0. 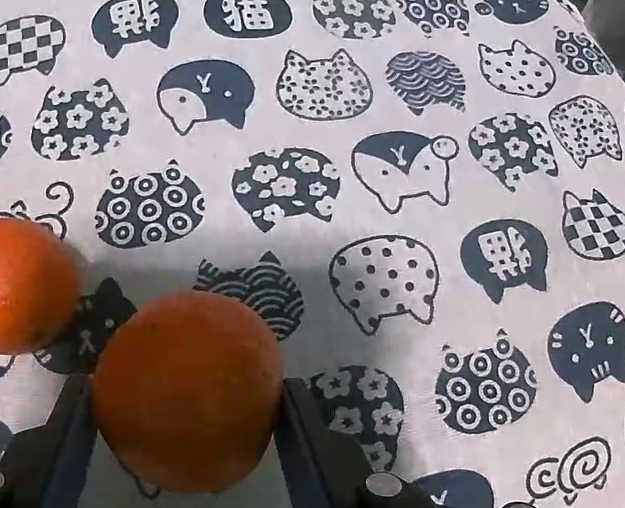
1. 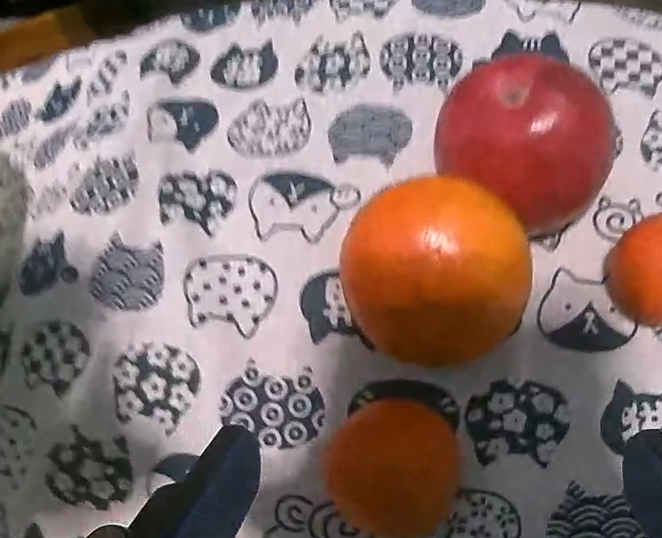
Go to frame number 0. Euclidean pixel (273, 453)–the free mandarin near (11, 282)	96 millimeters
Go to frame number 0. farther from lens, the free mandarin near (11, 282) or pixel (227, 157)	pixel (227, 157)
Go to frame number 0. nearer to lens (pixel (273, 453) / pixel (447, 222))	pixel (273, 453)
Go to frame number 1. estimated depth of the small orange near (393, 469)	147 millimeters
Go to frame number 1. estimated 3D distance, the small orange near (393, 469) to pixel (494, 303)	60 millimeters
